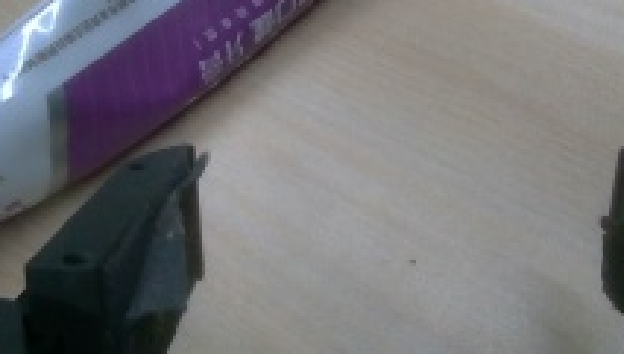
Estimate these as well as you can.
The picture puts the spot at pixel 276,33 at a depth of 15 centimetres.
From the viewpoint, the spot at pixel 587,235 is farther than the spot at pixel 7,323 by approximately 6 centimetres.
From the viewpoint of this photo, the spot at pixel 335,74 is 15 centimetres away.
